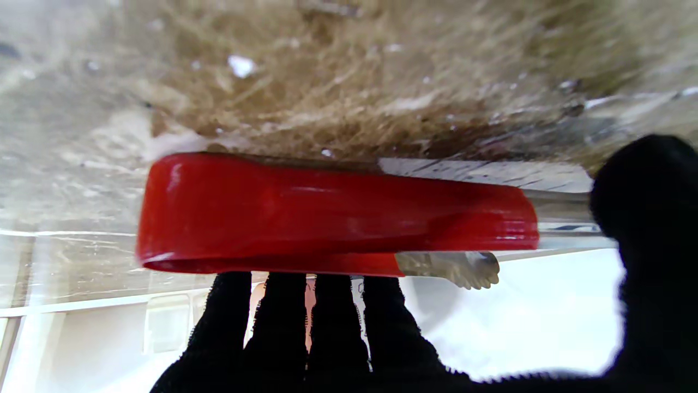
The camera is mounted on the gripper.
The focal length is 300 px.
**How far away does the surface at (118, 200) sit from the point where this was shot?**
9.9 cm

**How far does the surface at (108, 200) sit from the surface at (118, 200)?**
0.3 cm

**Checking: how far is the surface at (572, 107) from my camera right now?**
7.4 cm

**Compute the depth of the surface at (488, 94) in camera coordinates.**
6.6 cm

**What's the distance from my viewpoint to the surface at (108, 200)?**
9.7 cm

**what is distance between the surface at (572, 107) and the surface at (502, 210)**
3.1 cm

**distance the surface at (134, 364) and the surface at (350, 143)**
55.4 cm

**Which has the larger depth value, the surface at (350, 143) or the surface at (134, 364)?**
the surface at (134, 364)

